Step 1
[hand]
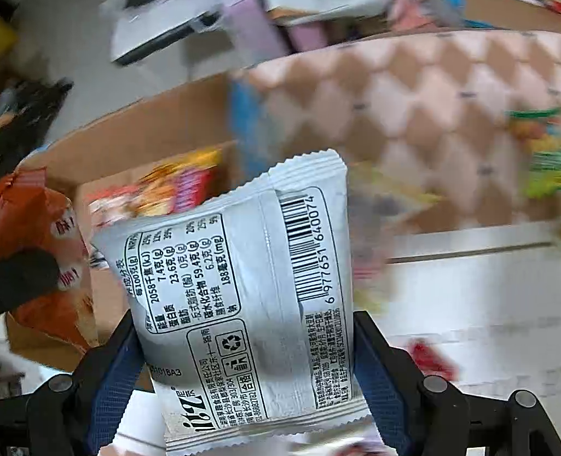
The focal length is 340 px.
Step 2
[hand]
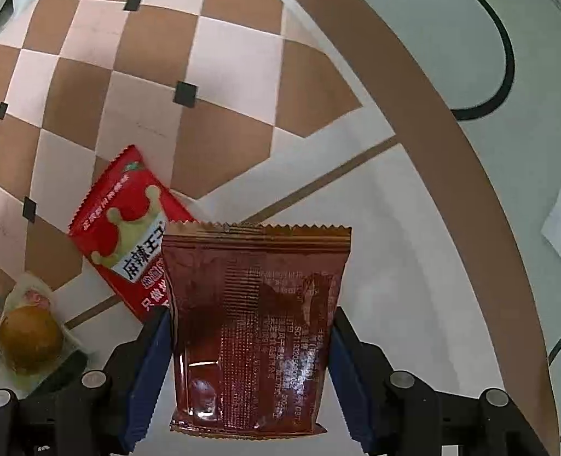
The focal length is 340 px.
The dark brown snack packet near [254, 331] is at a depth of 11.2 cm.
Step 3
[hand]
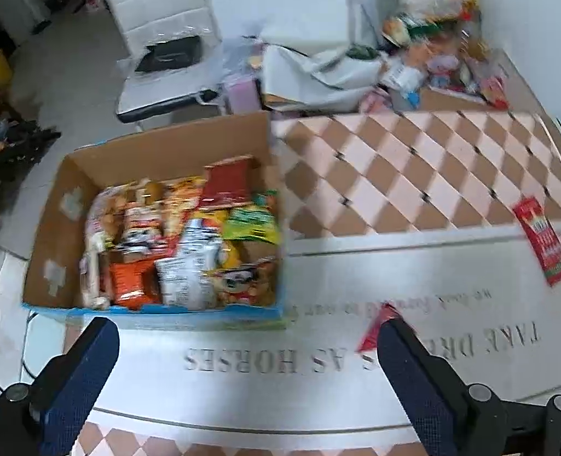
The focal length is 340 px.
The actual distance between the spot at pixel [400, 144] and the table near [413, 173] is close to 5.8 cm.
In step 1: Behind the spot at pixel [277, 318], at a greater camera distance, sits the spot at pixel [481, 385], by 13.5 cm.
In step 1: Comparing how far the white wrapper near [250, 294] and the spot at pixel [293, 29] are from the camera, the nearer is the white wrapper near [250, 294].
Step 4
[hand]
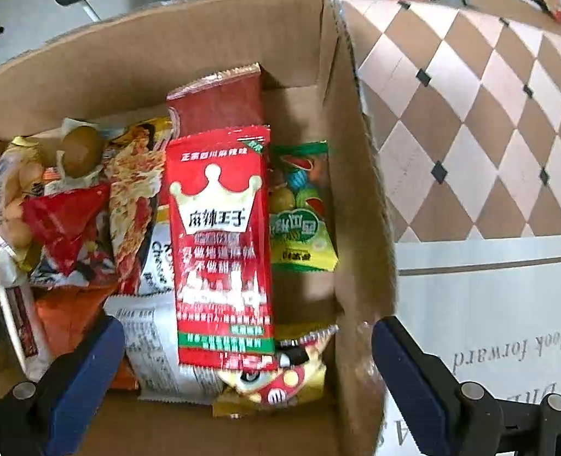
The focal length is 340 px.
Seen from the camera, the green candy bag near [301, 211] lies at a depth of 19.8 cm.
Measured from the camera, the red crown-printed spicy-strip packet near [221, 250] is 17.5 cm away.
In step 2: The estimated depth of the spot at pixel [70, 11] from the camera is 16.2 cm.
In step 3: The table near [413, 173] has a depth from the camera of 47.1 cm.
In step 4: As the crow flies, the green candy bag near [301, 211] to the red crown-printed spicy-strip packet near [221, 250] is 5.3 cm.
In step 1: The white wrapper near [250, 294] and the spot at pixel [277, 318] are 1.4 cm apart.
